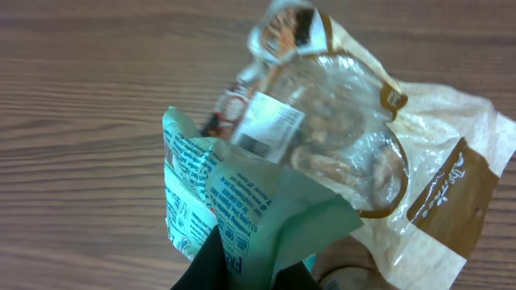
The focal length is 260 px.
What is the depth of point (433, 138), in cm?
18.2
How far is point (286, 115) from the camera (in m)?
0.196
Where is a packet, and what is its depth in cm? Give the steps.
Position in the image: (405, 144)
Edge pixels: (236, 82), (484, 216)
Size in pixels = √((484 - 236)² + (216 - 82)²) = 282 px
Actual size ≈ 20.9 cm
Distance from the camera = focal length × actual size / size in pixels = 260 × 20.9 / 282 = 19.3 cm
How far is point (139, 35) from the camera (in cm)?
24.3
